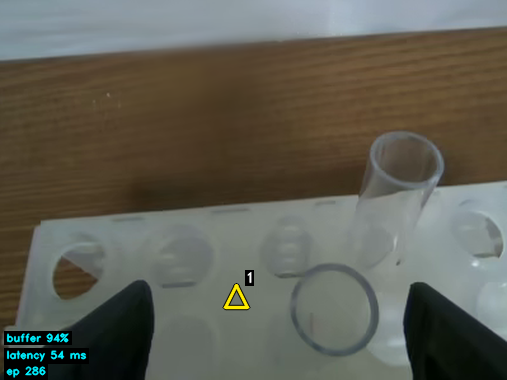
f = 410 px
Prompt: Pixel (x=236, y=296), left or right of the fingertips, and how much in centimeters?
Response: Estimate: 1.2 cm left.

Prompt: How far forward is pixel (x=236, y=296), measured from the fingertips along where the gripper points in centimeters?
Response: 1.3 cm from the fingertips.

